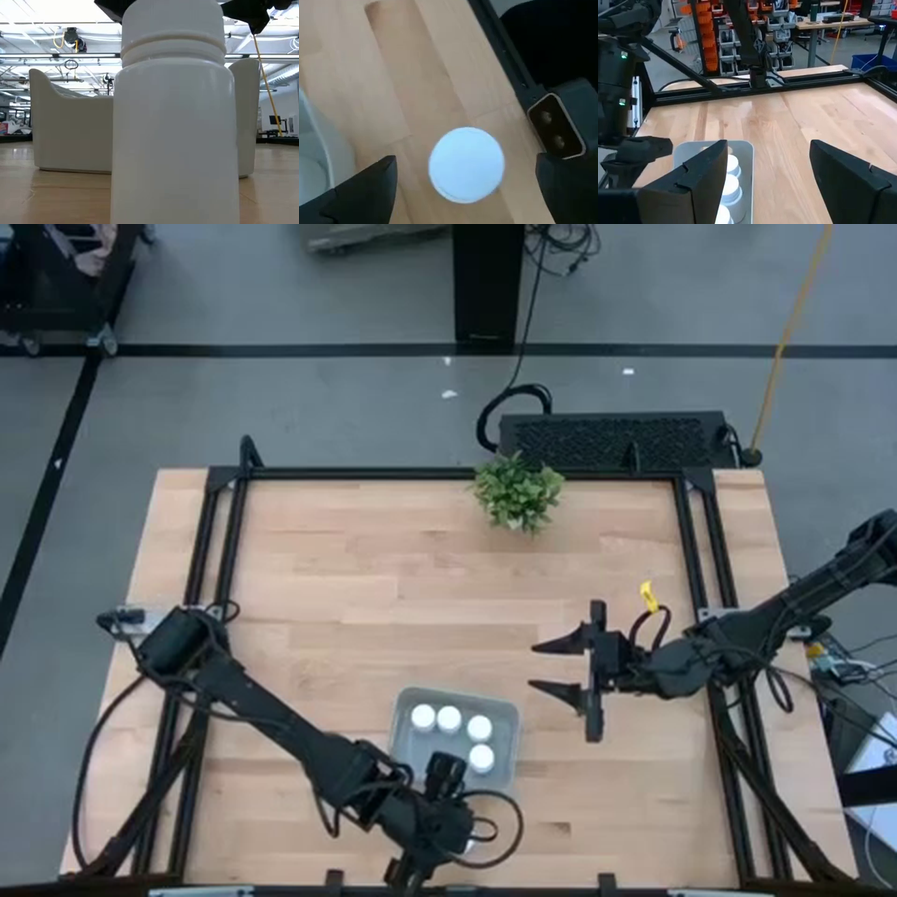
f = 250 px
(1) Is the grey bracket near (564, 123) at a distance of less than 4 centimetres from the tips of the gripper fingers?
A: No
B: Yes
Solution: A: No
